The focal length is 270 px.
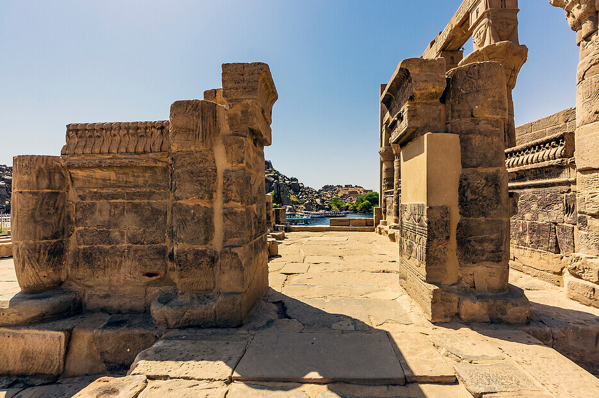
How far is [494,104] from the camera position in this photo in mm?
2708

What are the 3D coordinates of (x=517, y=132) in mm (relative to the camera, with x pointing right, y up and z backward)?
(6623, 2025, -8078)

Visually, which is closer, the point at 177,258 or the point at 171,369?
the point at 171,369

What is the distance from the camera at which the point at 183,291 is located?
2761 millimetres

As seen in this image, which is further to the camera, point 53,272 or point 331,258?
point 331,258

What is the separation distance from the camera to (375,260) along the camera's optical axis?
5.32 m

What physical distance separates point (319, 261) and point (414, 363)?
341cm

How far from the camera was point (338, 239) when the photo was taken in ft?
27.4

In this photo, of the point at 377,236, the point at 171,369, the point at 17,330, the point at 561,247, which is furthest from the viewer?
the point at 377,236

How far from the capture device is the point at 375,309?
3003 mm

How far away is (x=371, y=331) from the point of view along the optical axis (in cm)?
251

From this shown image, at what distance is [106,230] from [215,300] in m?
1.44

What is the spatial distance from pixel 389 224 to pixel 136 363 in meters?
7.92

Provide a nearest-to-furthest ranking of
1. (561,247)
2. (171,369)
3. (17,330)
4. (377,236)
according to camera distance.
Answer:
(171,369)
(17,330)
(561,247)
(377,236)

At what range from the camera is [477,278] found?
278 centimetres

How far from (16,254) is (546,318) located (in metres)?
5.44

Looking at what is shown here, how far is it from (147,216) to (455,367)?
3.06m

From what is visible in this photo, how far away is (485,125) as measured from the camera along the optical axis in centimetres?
273

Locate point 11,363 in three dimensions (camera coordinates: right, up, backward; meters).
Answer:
(-2.61, -1.48, -2.60)

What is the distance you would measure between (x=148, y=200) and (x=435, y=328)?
3.13 meters

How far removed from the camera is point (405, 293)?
137 inches

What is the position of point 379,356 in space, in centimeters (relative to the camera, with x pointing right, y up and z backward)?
(61, -117, -208)

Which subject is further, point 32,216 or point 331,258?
point 331,258
